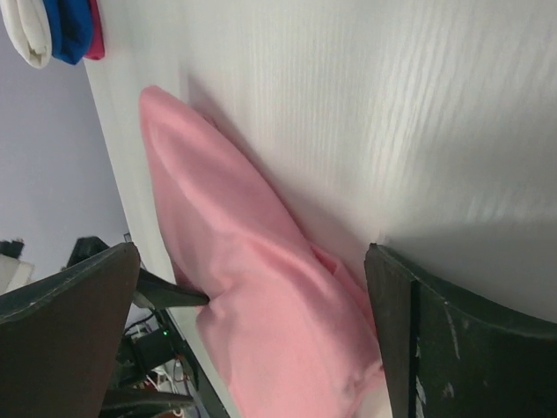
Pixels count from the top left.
**Checking: how far is point (530,105) from point (43,332)?
(A) 0.204 meters (B) 0.126 meters (C) 0.330 meters**
B

**Find the real distance, not the image one, between point (112,403) and point (372,93).
(A) 0.080 meters (B) 0.149 meters (C) 0.278 meters**
C

**Point (303,91) vs point (530,105): is the first one nearer the camera?
(A) Yes (B) No**
B

**At what distance from the camera does point (43,332) appear?
(A) 0.056 meters (B) 0.085 meters (C) 0.037 meters (D) 0.127 meters**
B

**Between point (112,403) and point (372,93), which is at greater depth?
(A) point (372,93) (B) point (112,403)**
B

**From the camera, how far is point (220,99)?
(A) 0.225 meters (B) 0.328 meters**
A

**Find the depth of point (73,53).
(A) 0.875 meters (B) 0.413 meters**
B

**Let me check the distance from point (73,53) to point (303,91).
(A) 0.373 meters (B) 0.253 meters**
A

